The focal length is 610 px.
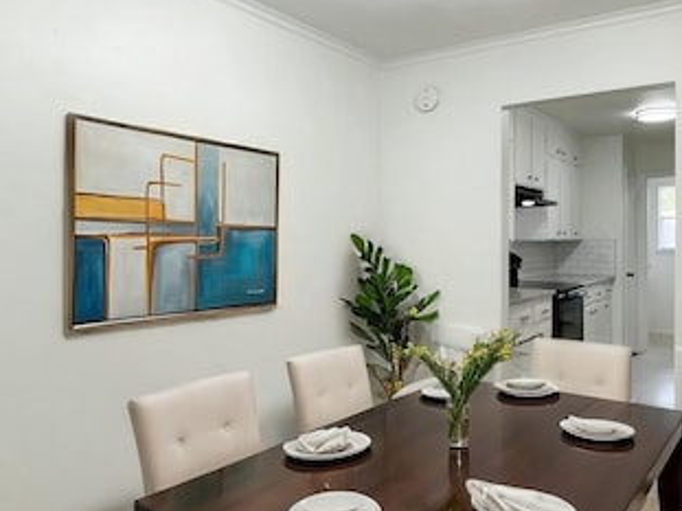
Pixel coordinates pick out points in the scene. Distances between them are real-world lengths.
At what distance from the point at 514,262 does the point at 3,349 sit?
3598 millimetres

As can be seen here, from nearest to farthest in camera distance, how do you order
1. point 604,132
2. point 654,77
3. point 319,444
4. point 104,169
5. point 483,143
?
point 319,444
point 104,169
point 654,77
point 483,143
point 604,132

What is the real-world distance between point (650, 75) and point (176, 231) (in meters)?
2.38

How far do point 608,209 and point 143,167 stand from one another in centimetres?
501

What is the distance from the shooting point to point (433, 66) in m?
3.68

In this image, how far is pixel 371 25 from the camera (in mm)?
3237

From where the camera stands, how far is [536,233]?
16.4ft

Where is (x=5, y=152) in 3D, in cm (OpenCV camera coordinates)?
(-112, -35, 204)

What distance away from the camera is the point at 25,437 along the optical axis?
2145 millimetres

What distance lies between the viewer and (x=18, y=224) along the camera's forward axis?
2.08 meters

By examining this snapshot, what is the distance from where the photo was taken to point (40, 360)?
217 centimetres

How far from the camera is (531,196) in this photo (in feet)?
14.9

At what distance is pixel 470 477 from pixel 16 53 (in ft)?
6.51

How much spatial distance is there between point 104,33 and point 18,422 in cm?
144

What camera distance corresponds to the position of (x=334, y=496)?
1.49 m

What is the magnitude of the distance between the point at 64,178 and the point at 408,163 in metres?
2.15

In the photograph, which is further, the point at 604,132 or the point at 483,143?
the point at 604,132

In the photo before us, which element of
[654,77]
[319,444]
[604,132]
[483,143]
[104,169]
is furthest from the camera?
[604,132]

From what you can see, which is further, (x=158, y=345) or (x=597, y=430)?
(x=158, y=345)

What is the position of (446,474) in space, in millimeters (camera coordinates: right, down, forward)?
(291, 598, 1727)

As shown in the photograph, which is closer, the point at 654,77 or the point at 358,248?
the point at 654,77

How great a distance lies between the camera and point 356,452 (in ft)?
6.02

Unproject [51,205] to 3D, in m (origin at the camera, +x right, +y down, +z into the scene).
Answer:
(-1.02, -0.19, 2.17)
